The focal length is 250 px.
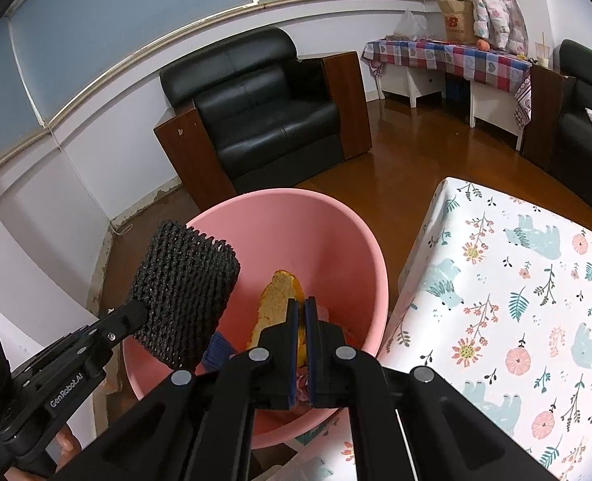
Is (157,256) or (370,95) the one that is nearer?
(157,256)

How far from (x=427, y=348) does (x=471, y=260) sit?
0.271ft

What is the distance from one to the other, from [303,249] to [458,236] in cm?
15.7

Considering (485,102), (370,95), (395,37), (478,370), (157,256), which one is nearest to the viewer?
(478,370)

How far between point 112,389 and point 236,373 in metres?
1.032

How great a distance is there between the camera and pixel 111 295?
105.0cm

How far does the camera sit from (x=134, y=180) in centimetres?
145.8

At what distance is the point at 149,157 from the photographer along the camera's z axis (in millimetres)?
1416

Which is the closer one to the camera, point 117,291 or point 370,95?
point 117,291

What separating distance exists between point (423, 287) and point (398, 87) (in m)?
1.973

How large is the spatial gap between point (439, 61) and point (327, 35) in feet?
2.646

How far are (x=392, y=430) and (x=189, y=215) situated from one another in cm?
141.8

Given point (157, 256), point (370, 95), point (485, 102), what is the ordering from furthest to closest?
point (370, 95) → point (485, 102) → point (157, 256)

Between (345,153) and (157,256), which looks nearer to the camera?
(157,256)

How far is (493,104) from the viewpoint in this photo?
3.024 ft

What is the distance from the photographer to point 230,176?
98.3 cm

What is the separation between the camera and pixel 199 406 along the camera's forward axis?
62 mm

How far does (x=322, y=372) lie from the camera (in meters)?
0.072

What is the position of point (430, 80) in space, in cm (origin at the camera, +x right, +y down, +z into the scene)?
(102.5, -124.0, 142.9)

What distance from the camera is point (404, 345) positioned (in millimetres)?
138

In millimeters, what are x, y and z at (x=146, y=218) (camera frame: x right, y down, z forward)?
(-1020, -149, 1475)

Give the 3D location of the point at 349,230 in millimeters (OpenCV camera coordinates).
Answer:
(40, -8, 186)

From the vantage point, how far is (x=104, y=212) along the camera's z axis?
1.459m
